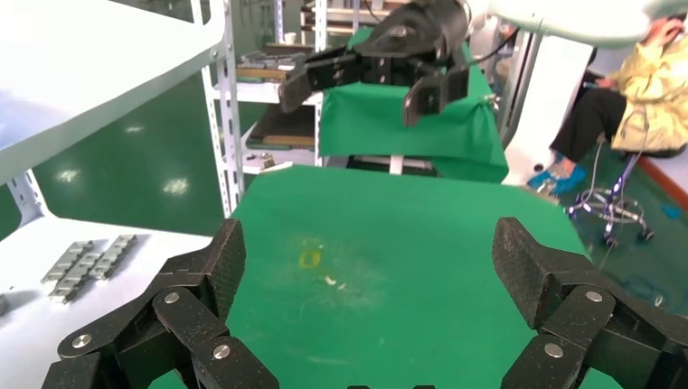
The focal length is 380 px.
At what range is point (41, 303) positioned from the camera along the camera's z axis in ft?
2.081

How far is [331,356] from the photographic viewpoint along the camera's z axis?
22.52 inches

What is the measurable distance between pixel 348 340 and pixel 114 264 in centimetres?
47.2

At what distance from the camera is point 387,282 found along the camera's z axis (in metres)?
0.709

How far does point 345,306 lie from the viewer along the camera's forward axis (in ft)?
2.146

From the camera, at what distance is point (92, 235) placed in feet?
2.633

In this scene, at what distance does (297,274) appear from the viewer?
708 mm

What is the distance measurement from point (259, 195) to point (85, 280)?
38.1cm

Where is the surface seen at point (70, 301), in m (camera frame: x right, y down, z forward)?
(-0.462, 0.182, 0.648)

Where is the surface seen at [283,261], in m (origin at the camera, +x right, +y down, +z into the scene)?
(-0.116, 0.129, 0.734)

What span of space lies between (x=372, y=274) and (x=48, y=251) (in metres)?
0.623

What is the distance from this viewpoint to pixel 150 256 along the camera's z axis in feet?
2.562

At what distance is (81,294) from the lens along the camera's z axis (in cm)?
66.4

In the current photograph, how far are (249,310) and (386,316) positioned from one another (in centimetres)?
22.7

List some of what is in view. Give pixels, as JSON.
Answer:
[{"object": "seated person", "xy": [652, 83]}]
